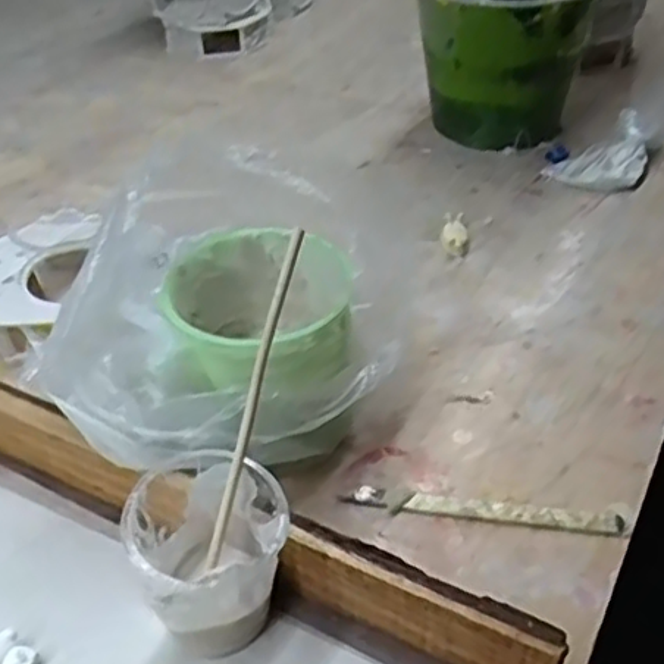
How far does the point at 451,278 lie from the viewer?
0.604 metres

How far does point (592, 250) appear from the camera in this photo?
2.032 feet

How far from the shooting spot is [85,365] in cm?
43.0

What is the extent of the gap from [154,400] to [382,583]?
0.138 meters

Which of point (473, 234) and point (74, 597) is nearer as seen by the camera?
point (74, 597)

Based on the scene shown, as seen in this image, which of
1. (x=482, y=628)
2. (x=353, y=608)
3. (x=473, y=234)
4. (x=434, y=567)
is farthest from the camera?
(x=473, y=234)

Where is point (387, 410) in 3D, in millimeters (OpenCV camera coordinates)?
(33, 47, 507)

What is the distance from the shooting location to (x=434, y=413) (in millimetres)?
512

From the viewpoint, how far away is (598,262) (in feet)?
2.002

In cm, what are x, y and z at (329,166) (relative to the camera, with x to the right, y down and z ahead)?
(-0.2, -13.6, 70.2)

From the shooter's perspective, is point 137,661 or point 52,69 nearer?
point 137,661

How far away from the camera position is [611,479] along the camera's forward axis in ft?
1.522

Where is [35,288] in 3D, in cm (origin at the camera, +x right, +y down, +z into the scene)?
(-18.9, -2.8, 54.9)

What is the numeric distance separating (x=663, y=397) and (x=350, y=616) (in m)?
0.231

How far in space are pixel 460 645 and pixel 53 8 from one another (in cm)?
94.8

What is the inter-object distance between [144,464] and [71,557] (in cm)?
6.8

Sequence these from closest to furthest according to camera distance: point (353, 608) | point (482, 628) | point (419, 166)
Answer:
point (482, 628) < point (353, 608) < point (419, 166)

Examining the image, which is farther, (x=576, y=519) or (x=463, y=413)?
(x=463, y=413)

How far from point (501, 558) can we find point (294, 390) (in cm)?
13.3

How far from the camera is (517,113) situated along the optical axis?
667 millimetres

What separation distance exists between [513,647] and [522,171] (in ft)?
1.444

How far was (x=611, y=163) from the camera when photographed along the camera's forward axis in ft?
2.255

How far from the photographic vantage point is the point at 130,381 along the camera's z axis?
42.1cm
